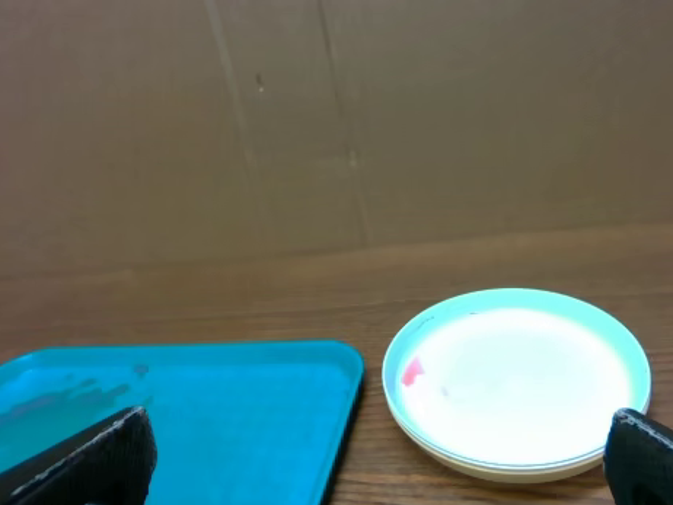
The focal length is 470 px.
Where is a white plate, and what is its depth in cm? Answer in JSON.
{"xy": [516, 366], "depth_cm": 36.7}
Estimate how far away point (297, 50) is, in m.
0.56
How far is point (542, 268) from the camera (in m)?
0.51
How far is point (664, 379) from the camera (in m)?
0.33
